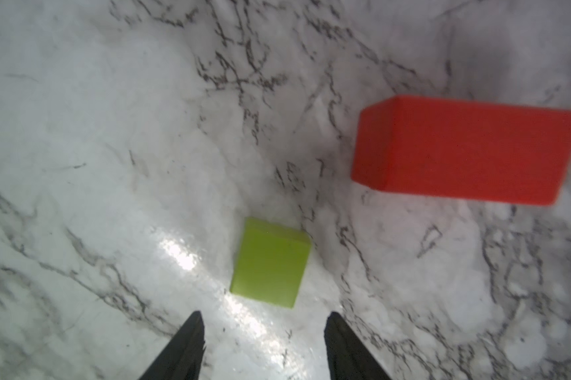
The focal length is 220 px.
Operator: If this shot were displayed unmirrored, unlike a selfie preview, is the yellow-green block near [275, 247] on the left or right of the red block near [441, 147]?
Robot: Left.
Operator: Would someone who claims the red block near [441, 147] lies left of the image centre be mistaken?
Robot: Yes.
